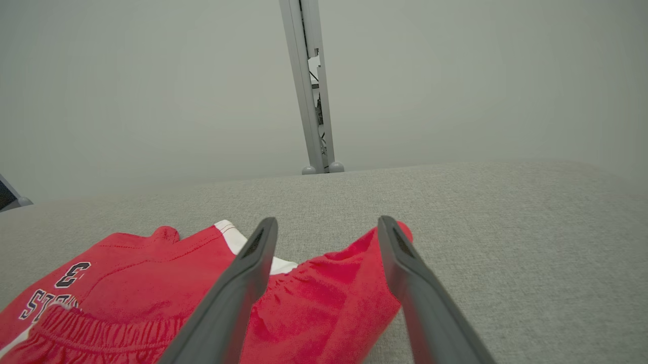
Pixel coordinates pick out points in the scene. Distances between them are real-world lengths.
Straight-line distance, pixel (147, 336) to pixel (158, 255): 0.089 metres.
Pixel (486, 63) lies at roughly 0.498 metres from the camera.
The segment joining pixel (147, 60) and pixel (150, 214) has a length of 0.416 metres.
Pixel (211, 136) lies at roughly 0.624 metres from the camera.
